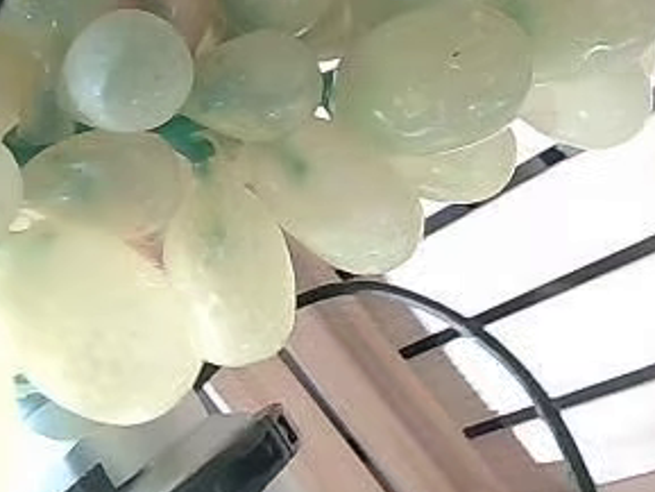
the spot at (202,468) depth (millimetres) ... 171
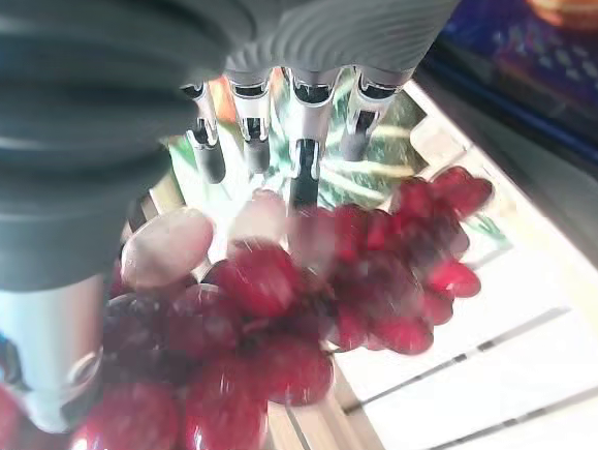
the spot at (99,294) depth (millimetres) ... 65
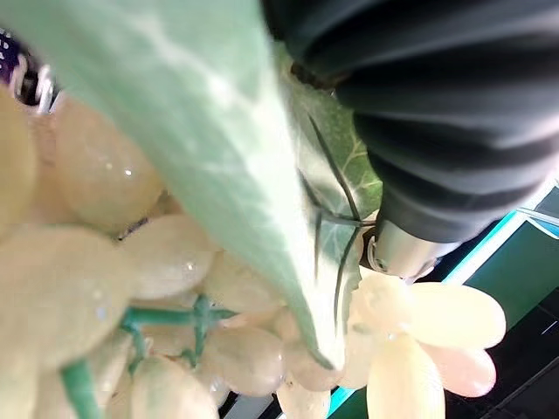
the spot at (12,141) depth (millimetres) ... 58
